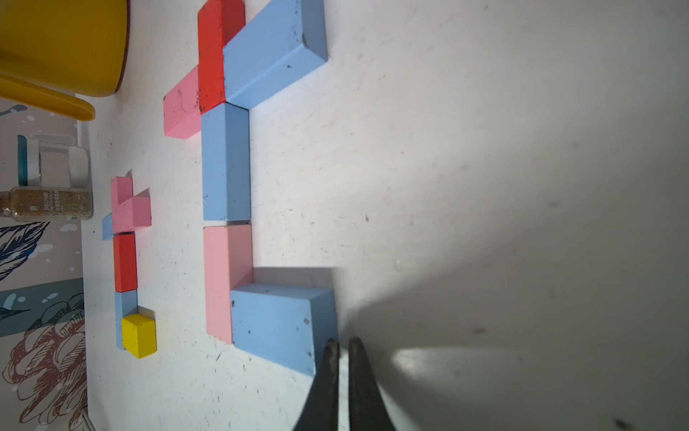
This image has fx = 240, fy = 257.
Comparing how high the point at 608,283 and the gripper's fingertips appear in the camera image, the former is higher.
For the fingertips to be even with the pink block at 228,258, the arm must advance 4 cm.
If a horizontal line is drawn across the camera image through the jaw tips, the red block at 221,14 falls above it.
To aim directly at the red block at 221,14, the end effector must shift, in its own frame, up.
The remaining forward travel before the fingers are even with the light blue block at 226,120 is 7 cm.
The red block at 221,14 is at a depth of 13 cm.
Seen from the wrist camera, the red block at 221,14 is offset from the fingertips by 7 cm left.
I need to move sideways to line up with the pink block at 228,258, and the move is 6 cm left.
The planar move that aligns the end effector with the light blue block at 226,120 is 6 cm left and 7 cm up.
